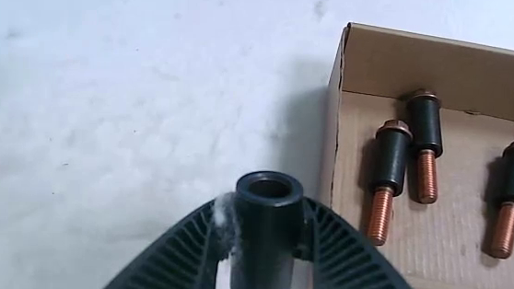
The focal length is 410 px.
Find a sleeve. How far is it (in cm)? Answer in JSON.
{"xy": [267, 244], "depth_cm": 11.8}
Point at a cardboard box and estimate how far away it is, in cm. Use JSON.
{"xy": [439, 60], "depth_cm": 23.9}
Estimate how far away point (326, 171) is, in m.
0.210
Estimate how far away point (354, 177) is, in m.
0.235
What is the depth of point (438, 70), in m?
0.245
